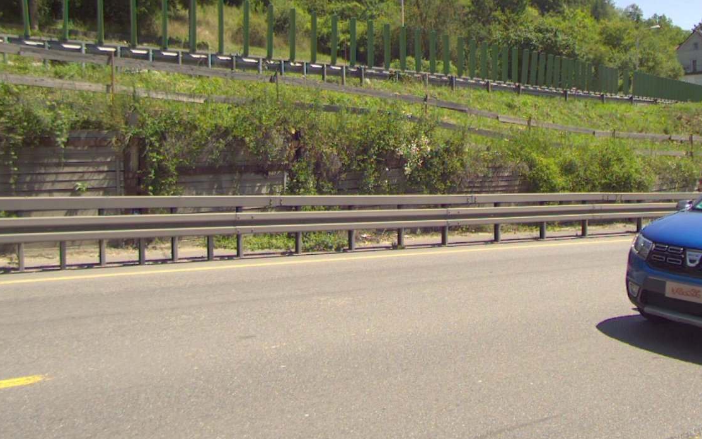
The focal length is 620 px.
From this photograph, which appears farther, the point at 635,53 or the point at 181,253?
the point at 635,53

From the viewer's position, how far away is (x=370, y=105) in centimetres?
1264

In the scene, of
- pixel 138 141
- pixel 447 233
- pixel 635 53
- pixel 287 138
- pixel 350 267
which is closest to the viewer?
pixel 350 267

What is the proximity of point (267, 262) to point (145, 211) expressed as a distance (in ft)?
9.03

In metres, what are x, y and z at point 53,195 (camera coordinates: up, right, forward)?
(0.31, -3.92, 8.20)

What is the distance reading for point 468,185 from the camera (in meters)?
14.2

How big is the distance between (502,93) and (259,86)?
468 inches

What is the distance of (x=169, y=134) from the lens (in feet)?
33.3

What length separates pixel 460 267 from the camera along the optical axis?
8.66 meters

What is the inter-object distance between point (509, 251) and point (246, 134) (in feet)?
15.9

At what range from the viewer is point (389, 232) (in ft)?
40.3

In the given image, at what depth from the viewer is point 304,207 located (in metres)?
9.90

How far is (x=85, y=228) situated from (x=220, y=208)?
6.15 ft

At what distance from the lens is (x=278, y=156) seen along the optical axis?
37.5 feet

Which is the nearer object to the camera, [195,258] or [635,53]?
[195,258]

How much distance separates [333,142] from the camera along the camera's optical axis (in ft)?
39.9

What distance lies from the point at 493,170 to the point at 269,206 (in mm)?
5702

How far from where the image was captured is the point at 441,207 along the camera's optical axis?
11.3 metres

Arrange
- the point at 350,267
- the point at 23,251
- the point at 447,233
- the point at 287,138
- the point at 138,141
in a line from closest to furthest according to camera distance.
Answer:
1. the point at 350,267
2. the point at 23,251
3. the point at 138,141
4. the point at 287,138
5. the point at 447,233

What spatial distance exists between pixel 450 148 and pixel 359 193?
12.2ft

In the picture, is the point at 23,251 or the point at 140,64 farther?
the point at 140,64

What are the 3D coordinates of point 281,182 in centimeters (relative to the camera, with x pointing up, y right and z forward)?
(67, -128, 1154)

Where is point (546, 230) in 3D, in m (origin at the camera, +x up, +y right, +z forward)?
(-0.22, 4.23, 13.53)
